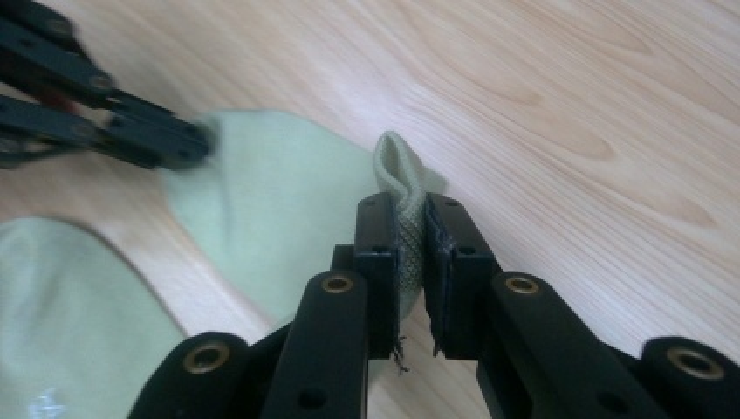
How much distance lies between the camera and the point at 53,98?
15.1cm

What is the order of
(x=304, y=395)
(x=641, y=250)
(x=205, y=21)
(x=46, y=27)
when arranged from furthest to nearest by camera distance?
(x=205, y=21) → (x=641, y=250) → (x=46, y=27) → (x=304, y=395)

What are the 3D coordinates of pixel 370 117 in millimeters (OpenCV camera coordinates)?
(1, -46, 190)

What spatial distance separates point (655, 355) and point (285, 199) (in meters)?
0.150

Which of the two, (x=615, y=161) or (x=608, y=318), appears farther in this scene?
(x=615, y=161)

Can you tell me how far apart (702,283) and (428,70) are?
0.511 ft

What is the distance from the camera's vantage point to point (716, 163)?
17.4 cm

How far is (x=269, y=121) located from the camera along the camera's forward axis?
191 millimetres

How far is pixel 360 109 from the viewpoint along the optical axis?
0.629ft

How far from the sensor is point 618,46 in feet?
0.645

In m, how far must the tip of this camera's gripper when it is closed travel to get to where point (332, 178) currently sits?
0.077

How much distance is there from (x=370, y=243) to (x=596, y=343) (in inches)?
1.71

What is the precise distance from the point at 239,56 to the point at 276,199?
87 millimetres

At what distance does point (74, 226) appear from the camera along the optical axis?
0.181 metres

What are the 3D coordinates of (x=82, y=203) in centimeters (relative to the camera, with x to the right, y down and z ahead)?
(-14.0, -0.3, 18.4)

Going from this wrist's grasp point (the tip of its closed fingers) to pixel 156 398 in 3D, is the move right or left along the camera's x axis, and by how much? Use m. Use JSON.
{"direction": "left", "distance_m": 0.038}

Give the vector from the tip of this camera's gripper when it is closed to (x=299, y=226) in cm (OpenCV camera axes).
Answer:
(-4.1, -0.1, 6.2)

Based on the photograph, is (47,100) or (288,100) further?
(288,100)

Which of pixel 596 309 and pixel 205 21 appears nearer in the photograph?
pixel 596 309

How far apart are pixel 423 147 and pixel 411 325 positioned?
83 mm

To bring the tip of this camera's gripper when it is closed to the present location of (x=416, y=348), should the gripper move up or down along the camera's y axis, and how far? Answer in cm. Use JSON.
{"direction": "down", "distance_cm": 4.8}

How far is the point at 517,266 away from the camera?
0.164 m

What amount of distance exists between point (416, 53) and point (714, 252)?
0.165 meters

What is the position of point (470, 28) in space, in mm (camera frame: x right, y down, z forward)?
(55, -98, 204)

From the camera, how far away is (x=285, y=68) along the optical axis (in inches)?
7.92

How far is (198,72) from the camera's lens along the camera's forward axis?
0.669 feet

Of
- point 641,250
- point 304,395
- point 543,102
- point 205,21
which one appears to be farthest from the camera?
point 205,21
